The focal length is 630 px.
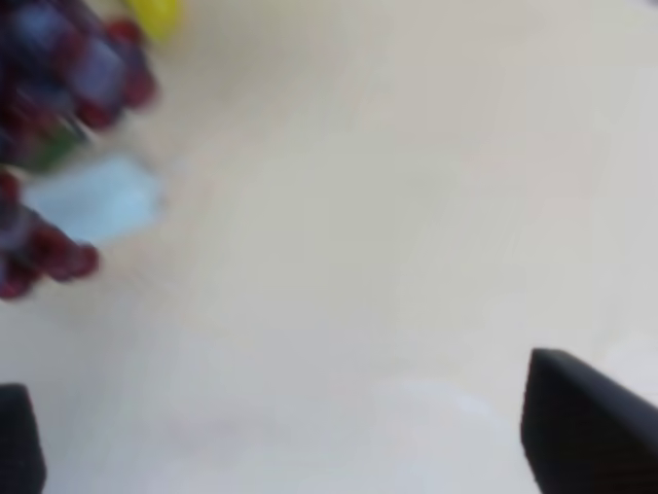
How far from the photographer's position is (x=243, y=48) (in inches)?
16.08

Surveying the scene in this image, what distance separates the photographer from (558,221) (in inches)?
16.12

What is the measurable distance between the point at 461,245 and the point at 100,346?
0.787 feet

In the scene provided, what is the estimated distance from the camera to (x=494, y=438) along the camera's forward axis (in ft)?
1.337

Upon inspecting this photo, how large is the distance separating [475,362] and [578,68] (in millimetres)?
201

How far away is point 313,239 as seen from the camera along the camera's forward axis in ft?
1.337

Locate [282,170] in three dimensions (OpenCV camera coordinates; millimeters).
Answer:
(-34, -58, 408)

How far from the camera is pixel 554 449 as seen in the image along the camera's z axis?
0.116 meters

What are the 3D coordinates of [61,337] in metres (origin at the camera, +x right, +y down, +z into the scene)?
(-0.174, 0.049, 0.404)

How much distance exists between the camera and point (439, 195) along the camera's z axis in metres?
0.409

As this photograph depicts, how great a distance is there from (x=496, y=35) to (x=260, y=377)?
0.879 ft

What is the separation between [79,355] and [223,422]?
101 mm

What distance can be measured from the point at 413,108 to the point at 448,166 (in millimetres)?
44

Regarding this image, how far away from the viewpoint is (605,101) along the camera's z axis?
1.349ft

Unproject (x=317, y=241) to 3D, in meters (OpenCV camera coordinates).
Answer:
(-0.012, -0.012, 0.408)

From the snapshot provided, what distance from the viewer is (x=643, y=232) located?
16.13 inches

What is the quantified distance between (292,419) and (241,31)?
25.1 cm

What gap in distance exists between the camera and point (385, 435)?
0.407 meters
